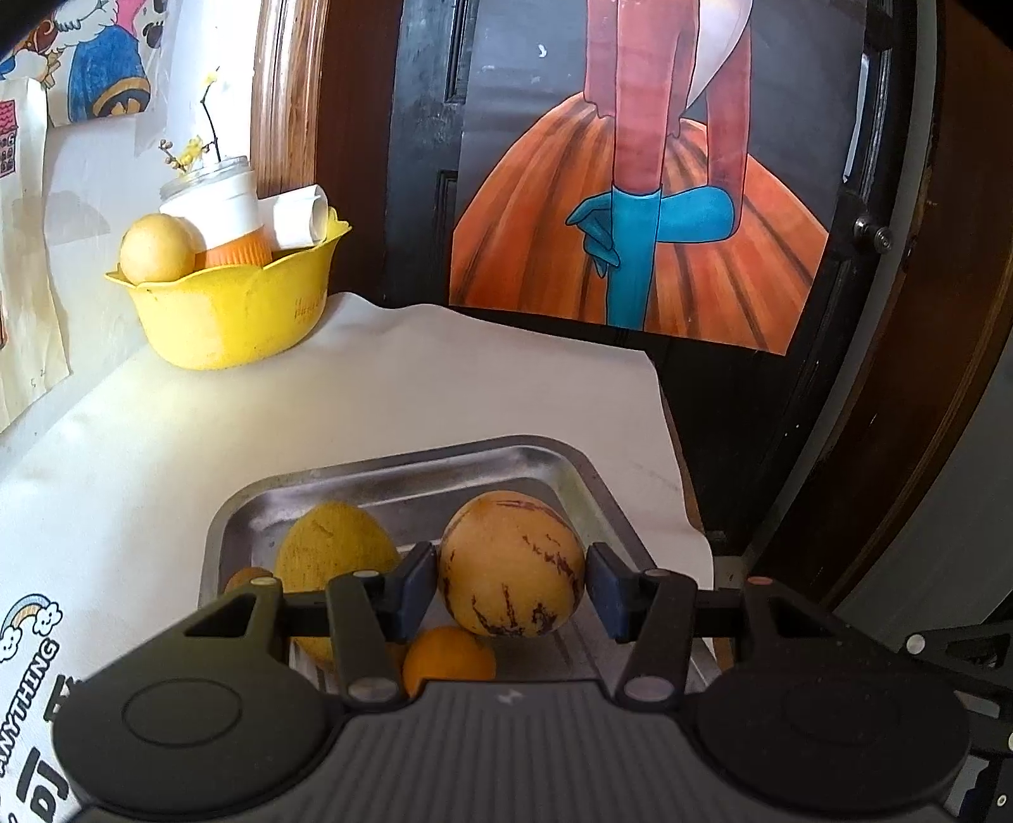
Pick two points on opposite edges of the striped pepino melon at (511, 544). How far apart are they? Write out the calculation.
Physical span ≈ 4.6 cm
Edge pixels: (511, 491), (511, 637)
Apparent span = 637 − 491 = 146 px
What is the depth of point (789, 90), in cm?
45.8
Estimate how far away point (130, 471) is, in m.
0.230
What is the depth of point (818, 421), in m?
0.807
